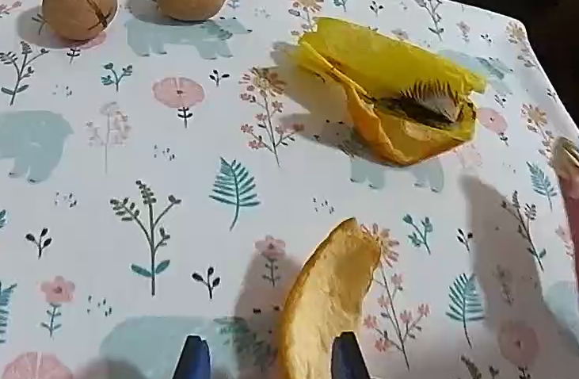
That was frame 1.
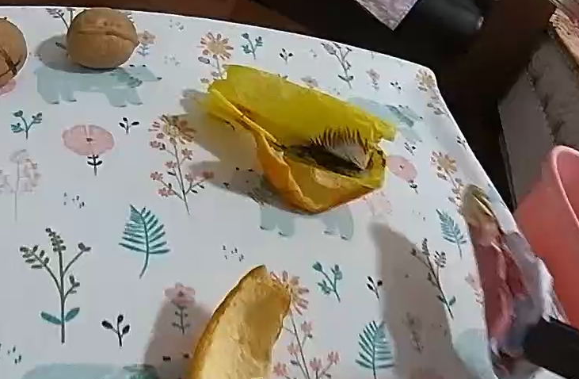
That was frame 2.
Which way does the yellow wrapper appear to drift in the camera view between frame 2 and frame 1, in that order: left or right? Right
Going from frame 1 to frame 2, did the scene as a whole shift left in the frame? Yes
